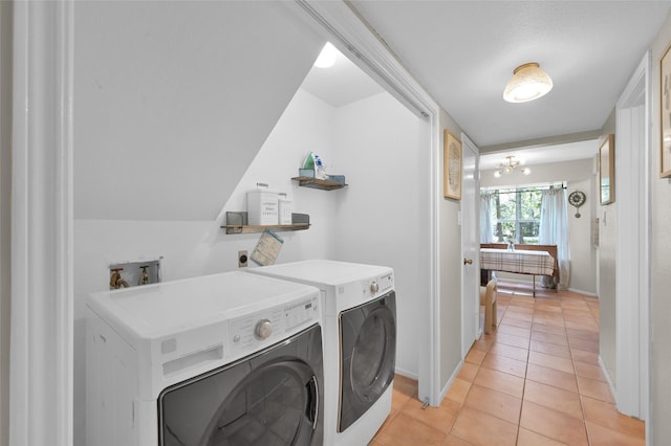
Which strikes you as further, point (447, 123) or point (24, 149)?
point (447, 123)

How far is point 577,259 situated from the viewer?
16.6 feet

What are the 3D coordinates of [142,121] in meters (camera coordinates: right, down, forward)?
(-0.73, -0.38, 1.06)

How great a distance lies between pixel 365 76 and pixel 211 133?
4.54 feet

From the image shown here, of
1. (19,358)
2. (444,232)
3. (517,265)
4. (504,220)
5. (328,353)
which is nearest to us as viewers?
(19,358)

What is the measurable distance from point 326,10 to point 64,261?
3.51 ft

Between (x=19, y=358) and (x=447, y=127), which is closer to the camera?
(x=19, y=358)

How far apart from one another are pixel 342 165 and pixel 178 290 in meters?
1.82

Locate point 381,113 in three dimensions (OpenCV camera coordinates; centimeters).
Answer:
(39, -94, 240)

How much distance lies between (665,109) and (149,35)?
1961 millimetres

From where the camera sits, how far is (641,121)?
1761 millimetres

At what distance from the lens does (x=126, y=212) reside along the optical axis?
4.32ft

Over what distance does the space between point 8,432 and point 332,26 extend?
1299 mm

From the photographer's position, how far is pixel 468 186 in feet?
9.13

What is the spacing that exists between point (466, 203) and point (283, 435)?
243cm

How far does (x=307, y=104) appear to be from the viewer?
238 cm

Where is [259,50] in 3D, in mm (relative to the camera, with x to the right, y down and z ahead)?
(-289, -656, 1067)

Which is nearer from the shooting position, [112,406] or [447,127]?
[112,406]

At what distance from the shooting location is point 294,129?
225cm

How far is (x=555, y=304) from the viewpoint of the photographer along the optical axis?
4.27m

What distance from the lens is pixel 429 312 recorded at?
1.92 meters

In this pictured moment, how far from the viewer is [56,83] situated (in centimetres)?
40

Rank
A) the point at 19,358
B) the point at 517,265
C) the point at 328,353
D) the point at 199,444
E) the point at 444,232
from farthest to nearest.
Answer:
the point at 517,265 > the point at 444,232 > the point at 328,353 > the point at 199,444 > the point at 19,358
